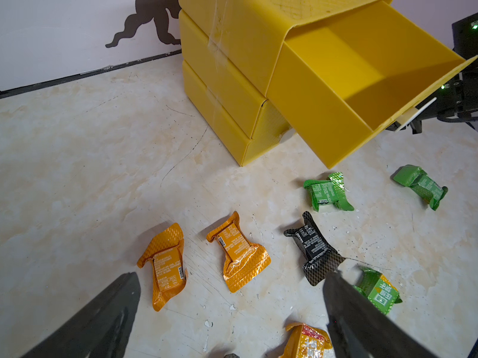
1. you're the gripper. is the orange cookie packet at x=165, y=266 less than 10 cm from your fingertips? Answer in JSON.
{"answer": false}
